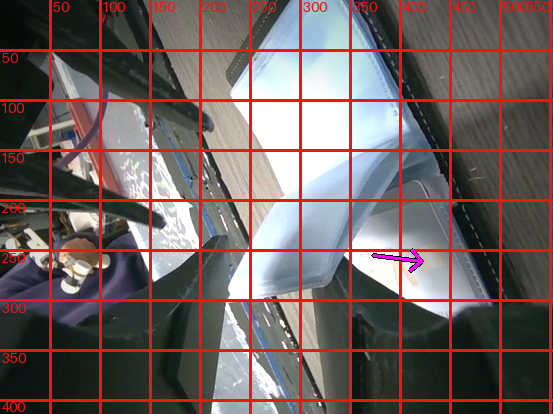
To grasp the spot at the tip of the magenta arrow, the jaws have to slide right.
